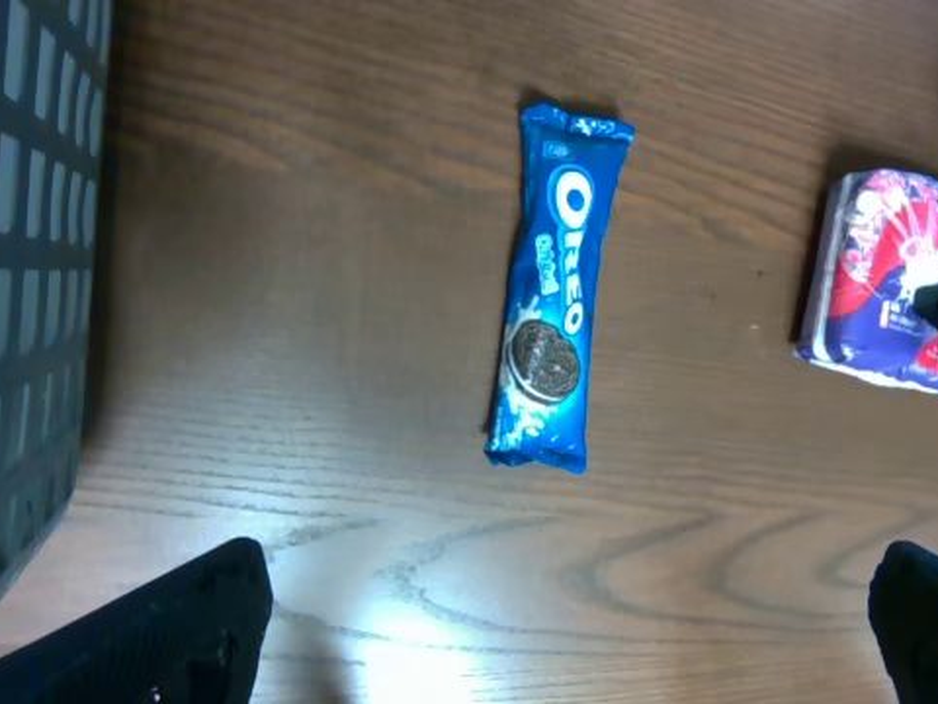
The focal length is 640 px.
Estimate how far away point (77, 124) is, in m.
0.24
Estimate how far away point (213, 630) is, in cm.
8.4
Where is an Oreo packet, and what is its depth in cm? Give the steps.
Location: (575, 145)
Endpoints: (541, 460), (579, 116)
Apparent span = √((579 - 541)² + (460 - 116)²) = 346 px
Physical span ≈ 19.2 cm
Distance = focal length · physical span / apparent span = 640 · 19.2 / 346 = 35.5 cm
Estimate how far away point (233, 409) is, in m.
0.32
